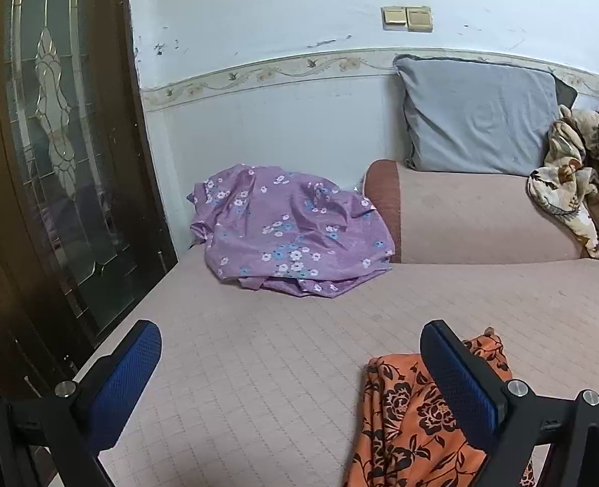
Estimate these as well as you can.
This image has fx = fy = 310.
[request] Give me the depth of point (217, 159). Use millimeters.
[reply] Depth: 1152 millimeters.
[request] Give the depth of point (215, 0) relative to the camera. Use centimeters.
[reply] 85.9 centimeters from the camera.
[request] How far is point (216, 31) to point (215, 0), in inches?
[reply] approx 5.4 inches
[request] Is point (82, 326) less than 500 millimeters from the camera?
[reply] no
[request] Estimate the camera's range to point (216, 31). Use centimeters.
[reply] About 91.9 centimeters.
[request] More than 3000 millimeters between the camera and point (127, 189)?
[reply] no
